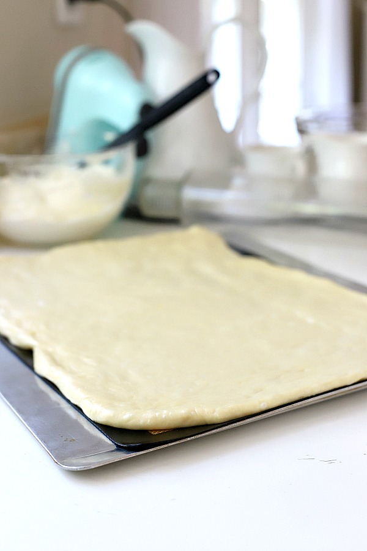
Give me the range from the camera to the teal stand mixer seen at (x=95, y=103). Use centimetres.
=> Depth: 156.5 cm.
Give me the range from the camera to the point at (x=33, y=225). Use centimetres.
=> Depth: 139.9 cm.
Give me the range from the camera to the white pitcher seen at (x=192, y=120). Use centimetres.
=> Depth: 157.0 cm.
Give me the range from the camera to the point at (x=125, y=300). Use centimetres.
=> Depth: 119.0 cm.
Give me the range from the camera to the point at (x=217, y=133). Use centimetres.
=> Depth: 159.2 cm.
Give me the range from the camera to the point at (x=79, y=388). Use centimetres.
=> Depth: 100.0 cm.
